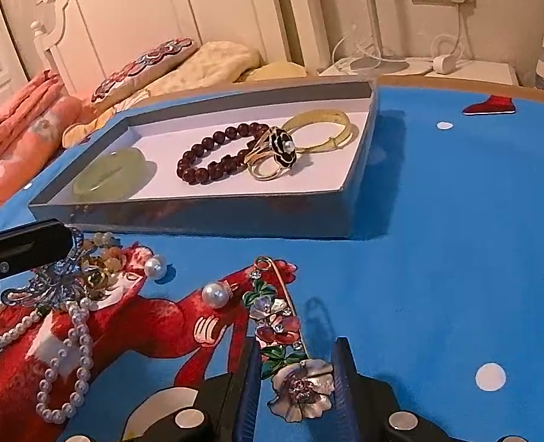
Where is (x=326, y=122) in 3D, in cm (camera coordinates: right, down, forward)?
(4.7, -8.7, 31.4)

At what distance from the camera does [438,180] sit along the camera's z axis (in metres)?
0.219

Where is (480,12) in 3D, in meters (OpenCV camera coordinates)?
(0.535, -0.573, 0.754)

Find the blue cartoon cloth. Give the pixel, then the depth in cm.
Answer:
(532,235), 16.4 cm

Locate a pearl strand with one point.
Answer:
(65, 349)

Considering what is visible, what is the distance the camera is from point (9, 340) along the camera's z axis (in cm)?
20.3

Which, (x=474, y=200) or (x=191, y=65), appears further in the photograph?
(x=191, y=65)

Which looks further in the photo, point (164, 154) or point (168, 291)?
point (164, 154)

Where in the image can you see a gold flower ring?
(277,152)

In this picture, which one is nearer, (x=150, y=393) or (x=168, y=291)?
(x=150, y=393)

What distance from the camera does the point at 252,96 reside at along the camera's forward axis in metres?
0.347

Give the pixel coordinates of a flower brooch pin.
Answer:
(289,349)

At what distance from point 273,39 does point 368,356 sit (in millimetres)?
1121

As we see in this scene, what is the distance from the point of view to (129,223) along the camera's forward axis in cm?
25.1

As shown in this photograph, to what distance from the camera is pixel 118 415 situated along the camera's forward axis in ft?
0.477

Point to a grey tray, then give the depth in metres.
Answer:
(197,218), 0.223 metres

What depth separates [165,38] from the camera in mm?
1247

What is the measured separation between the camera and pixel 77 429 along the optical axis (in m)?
0.142

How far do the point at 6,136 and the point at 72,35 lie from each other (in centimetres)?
79.8

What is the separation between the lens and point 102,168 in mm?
347

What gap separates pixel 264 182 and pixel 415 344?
158 mm

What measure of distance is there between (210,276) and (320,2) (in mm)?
1036
